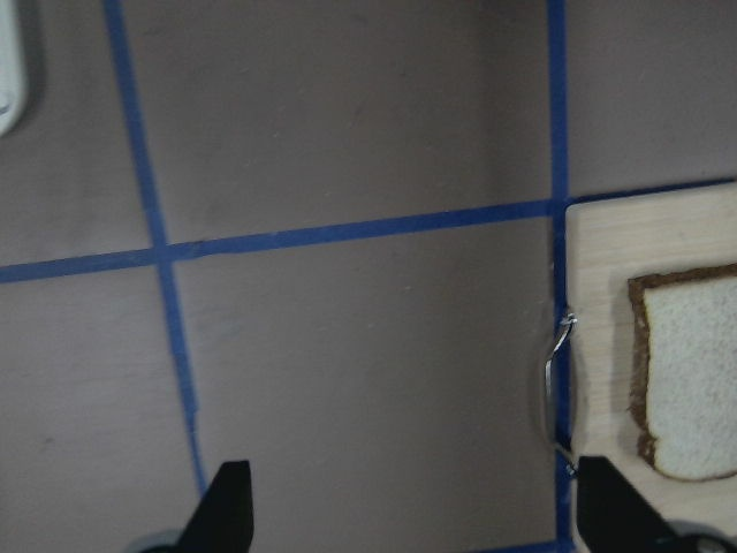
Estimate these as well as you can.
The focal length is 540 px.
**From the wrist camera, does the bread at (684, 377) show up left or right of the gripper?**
right

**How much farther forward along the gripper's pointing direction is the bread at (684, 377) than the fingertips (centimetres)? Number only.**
16.0

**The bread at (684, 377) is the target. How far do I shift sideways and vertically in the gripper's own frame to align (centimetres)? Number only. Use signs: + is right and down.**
17.6, 2.1

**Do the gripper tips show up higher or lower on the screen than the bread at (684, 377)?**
lower

